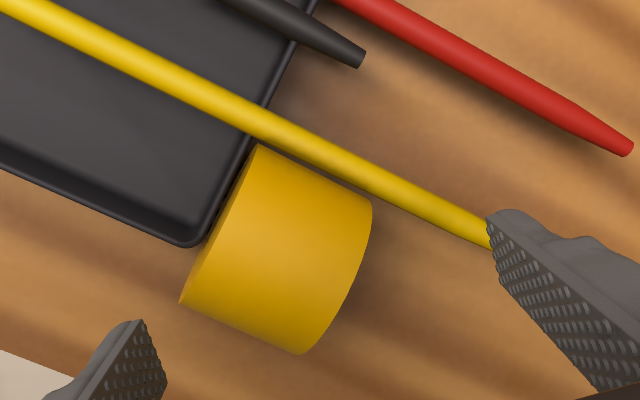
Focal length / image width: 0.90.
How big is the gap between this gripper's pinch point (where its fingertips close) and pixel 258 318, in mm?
36

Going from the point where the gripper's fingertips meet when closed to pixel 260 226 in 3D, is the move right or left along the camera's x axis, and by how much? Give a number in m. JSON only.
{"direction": "left", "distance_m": 0.021}

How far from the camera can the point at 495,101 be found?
0.269m

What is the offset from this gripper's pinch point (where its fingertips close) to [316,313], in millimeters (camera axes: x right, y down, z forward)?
(-2, 8, 23)

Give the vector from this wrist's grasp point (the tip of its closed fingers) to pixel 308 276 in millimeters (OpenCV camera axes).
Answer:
(-5, -5, 19)

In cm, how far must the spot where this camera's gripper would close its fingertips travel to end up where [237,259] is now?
3.5

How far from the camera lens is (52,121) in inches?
9.67

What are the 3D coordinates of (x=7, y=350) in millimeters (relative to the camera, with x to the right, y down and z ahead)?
(-143, 69, 266)

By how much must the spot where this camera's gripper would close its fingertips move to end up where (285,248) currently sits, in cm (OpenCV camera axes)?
(-1.3, -1.5, 1.8)

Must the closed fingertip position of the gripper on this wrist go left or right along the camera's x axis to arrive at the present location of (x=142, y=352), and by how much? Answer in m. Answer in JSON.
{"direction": "left", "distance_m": 0.054}

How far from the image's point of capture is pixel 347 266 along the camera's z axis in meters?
0.206

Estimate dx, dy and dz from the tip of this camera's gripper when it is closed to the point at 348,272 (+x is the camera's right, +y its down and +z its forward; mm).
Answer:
(9, -6, 23)

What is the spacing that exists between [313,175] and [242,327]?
63 mm

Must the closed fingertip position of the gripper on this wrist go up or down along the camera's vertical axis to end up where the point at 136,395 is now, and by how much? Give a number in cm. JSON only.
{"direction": "down", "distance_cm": 2.2}

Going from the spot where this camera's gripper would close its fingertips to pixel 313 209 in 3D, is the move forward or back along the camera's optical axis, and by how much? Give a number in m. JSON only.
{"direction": "forward", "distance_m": 0.026}

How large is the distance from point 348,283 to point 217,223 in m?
0.060

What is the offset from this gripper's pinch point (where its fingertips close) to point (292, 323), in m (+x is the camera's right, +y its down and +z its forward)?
(-0.011, 0.012, 0.025)

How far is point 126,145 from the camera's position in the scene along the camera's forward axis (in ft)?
0.824

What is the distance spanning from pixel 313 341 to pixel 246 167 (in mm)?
71

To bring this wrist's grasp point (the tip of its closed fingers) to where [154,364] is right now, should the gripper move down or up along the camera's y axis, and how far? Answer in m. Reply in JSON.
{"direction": "down", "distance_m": 0.019}
